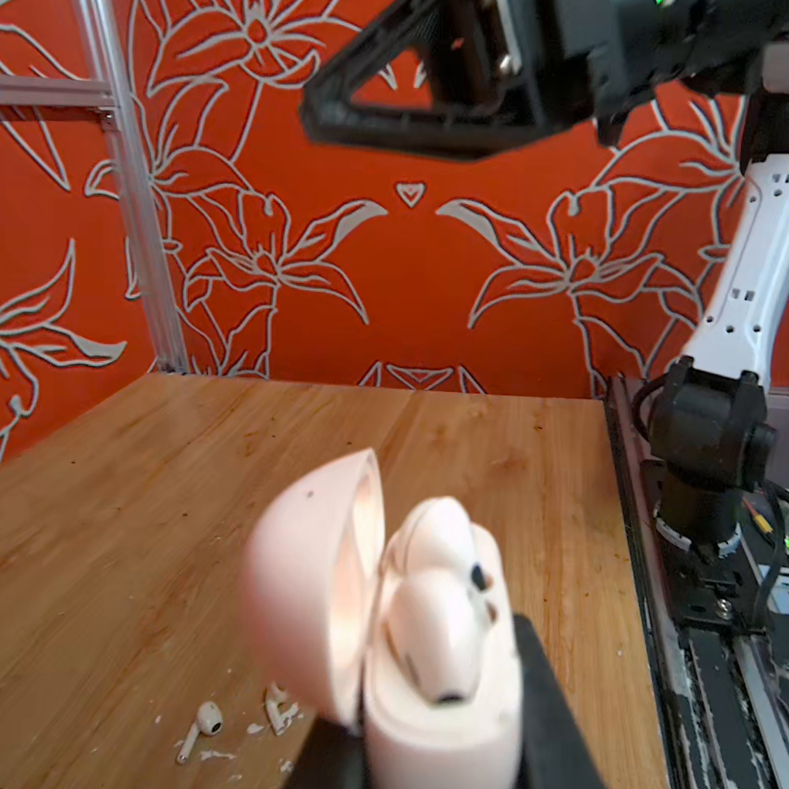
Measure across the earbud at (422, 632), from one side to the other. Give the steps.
True size ≈ 1.3 cm
Opposite edges: (385, 625), (483, 644)
Size in the image = √((483 − 385)² + (644 − 625)²) = 100 px
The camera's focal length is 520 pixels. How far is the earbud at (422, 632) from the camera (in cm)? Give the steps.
Depth = focal length × true size ÷ size in the image = 520 × 1.3 ÷ 100 = 6.8 cm
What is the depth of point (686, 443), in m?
0.406
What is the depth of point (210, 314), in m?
0.891
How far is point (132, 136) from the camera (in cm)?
79.3
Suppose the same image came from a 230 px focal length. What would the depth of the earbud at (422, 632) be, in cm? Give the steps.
Depth = focal length × true size ÷ size in the image = 230 × 1.3 ÷ 100 = 3.0 cm
